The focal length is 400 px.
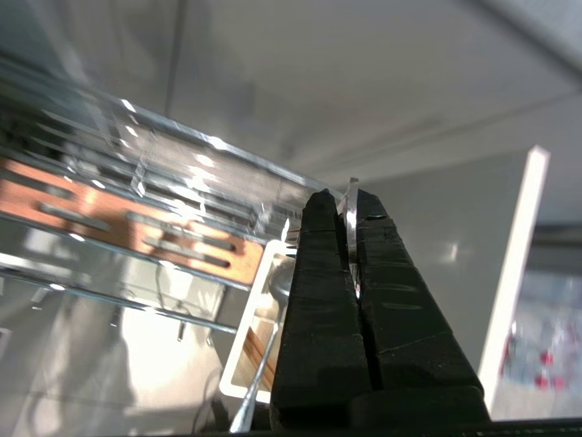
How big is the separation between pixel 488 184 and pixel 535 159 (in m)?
0.035

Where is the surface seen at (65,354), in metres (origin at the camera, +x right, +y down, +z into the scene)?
(-0.496, 0.298, 0.884)

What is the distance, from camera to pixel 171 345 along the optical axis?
3.130ft

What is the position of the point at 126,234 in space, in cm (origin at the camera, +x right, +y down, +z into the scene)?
(-15.1, 1.5, 36.8)

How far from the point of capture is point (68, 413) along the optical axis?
0.893 metres

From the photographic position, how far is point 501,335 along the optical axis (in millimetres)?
239

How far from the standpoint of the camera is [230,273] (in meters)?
0.389

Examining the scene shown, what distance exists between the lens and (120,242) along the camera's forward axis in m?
0.367

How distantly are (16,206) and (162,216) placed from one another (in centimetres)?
11.6

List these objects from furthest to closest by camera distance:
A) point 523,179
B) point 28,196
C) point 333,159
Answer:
point 333,159
point 28,196
point 523,179

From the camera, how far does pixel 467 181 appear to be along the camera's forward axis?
0.307m

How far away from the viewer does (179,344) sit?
959 millimetres

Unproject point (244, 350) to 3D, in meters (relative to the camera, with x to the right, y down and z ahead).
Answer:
(-0.047, 0.132, 0.396)

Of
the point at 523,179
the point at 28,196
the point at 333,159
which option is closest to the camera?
the point at 523,179

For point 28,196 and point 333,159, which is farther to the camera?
point 333,159

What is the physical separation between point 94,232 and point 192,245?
3.36 inches

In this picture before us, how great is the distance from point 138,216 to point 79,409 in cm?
75.9

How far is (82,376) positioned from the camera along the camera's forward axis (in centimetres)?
89.6

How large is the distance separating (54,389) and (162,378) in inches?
8.73

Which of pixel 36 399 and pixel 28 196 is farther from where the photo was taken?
pixel 36 399

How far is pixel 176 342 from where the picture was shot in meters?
0.958

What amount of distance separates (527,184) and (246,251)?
9.88 inches
